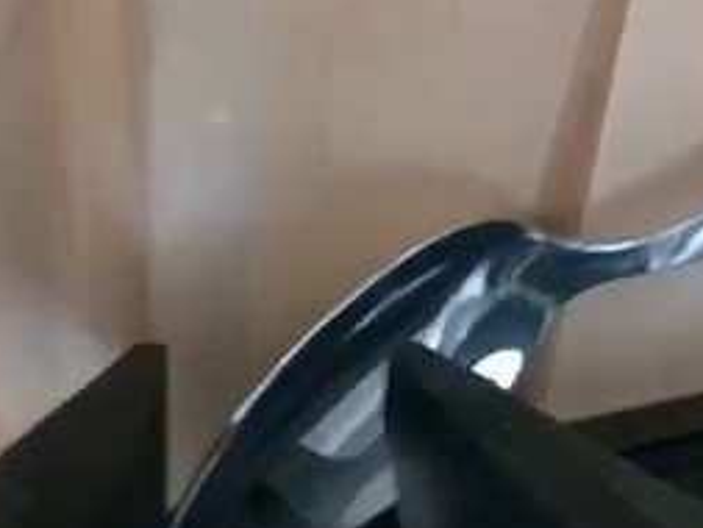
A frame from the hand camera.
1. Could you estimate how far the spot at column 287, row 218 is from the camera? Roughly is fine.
4 inches
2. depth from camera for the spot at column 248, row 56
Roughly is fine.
4 inches
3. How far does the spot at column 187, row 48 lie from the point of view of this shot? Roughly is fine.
4 inches
